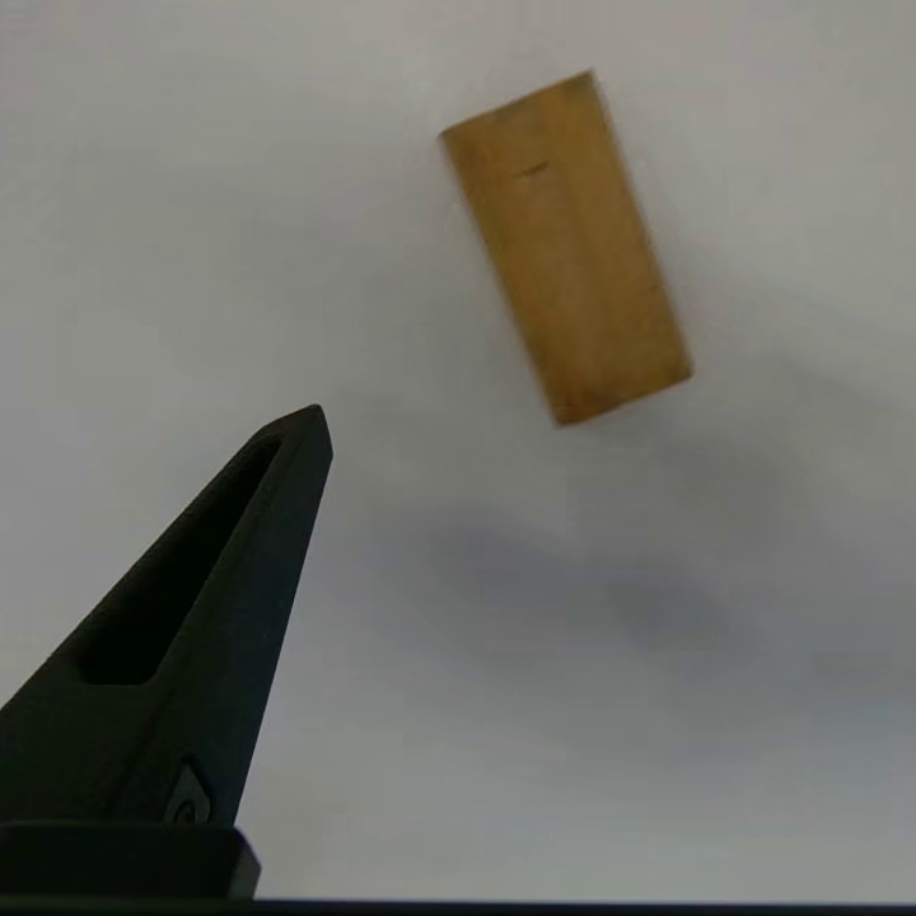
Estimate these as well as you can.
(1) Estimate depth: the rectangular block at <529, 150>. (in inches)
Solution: approx. 5.5 inches
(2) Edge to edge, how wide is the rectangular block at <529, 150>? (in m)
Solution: approx. 0.027 metres
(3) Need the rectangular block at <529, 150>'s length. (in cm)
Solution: approx. 5.5 centimetres
